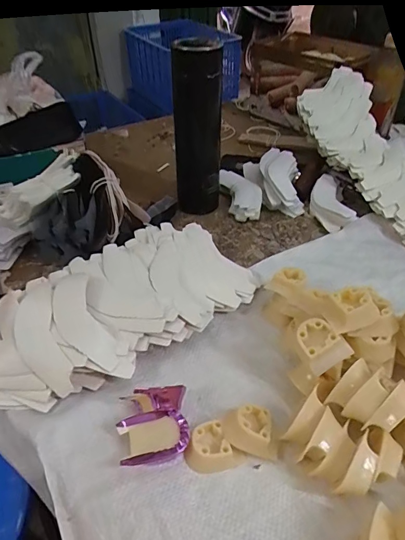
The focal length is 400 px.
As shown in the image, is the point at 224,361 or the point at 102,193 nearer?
the point at 224,361

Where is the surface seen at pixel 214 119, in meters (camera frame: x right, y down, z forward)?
(0.017, -0.213, 0.562)

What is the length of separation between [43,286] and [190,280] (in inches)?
5.97

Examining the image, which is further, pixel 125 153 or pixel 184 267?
pixel 125 153

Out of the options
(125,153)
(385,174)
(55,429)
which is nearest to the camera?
(55,429)

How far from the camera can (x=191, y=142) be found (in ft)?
1.914

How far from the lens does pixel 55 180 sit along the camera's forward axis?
1.764 ft

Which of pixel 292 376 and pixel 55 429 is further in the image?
pixel 292 376

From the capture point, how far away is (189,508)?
29.1 cm

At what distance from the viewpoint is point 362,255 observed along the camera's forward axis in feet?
1.736

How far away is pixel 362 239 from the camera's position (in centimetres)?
54.9

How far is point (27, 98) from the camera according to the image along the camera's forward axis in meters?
0.567

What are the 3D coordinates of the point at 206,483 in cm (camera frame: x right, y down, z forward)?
(0.3, 16.4, 30.7)

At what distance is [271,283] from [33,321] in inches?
9.57

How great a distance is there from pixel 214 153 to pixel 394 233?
27.9cm

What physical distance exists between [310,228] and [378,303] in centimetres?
24.6

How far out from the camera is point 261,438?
313mm

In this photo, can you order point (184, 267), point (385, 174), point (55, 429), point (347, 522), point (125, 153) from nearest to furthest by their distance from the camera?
point (347, 522)
point (55, 429)
point (184, 267)
point (385, 174)
point (125, 153)

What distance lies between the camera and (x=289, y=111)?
849 millimetres

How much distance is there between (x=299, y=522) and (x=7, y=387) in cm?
26.2

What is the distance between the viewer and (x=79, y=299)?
380mm

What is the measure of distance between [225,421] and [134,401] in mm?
80

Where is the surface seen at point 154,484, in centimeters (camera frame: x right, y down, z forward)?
(-3.7, 16.3, 30.4)
